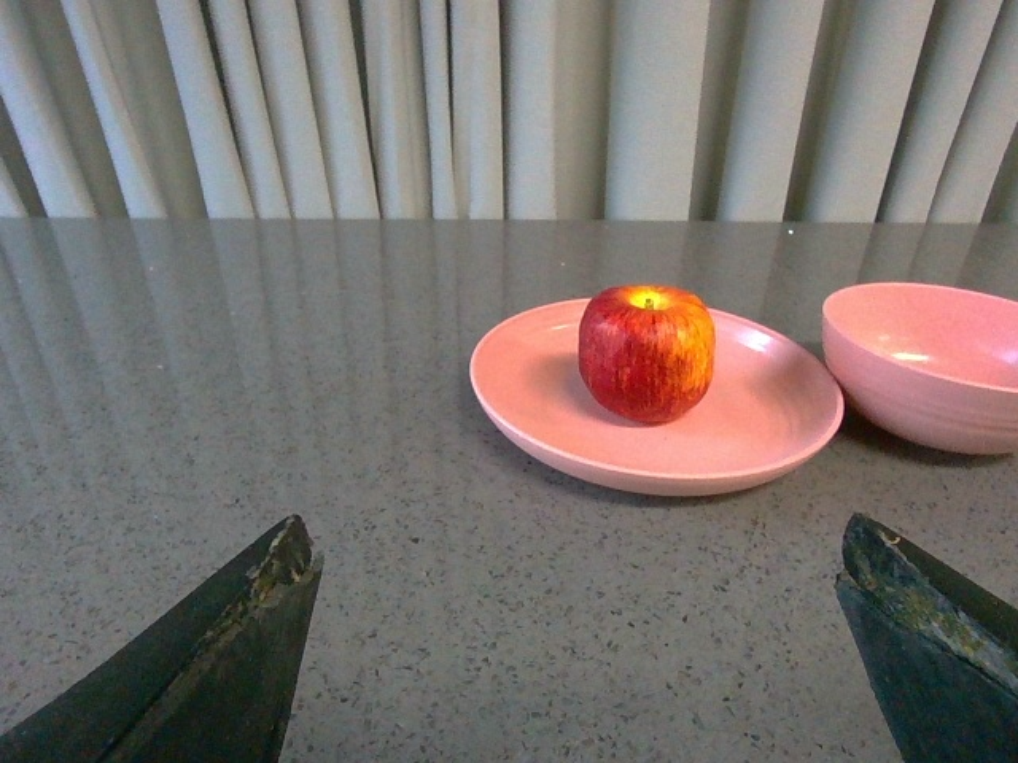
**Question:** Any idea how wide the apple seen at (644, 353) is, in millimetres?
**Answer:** 65 millimetres

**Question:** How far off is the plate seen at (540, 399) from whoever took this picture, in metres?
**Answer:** 0.353 metres

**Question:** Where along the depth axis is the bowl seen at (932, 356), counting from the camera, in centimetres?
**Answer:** 38.5 centimetres

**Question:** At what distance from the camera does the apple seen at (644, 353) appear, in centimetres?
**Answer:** 29.6 centimetres

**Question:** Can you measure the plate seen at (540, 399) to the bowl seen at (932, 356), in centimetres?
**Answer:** 24.6 centimetres

